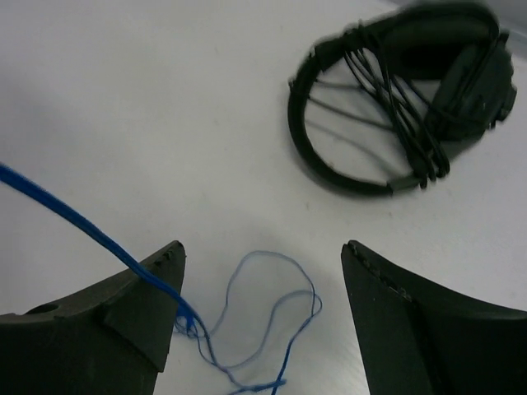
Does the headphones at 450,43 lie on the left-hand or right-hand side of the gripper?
right
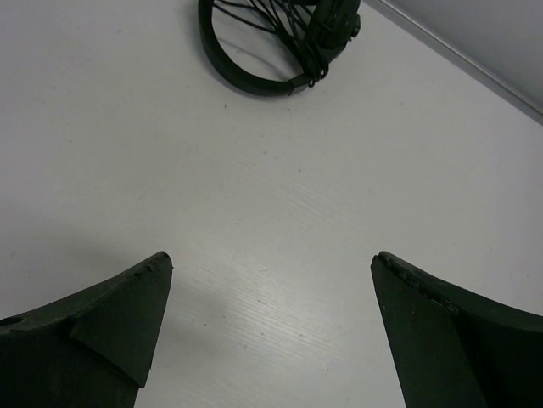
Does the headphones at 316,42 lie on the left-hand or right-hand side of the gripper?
right
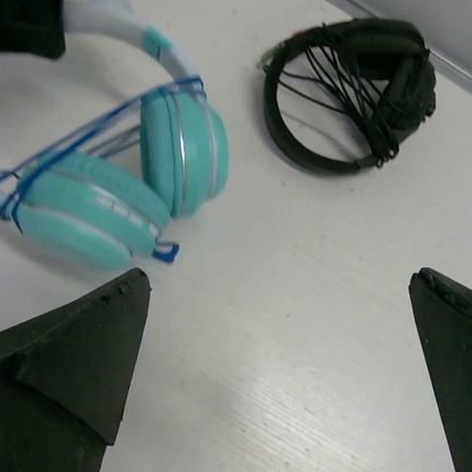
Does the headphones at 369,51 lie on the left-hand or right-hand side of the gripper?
right
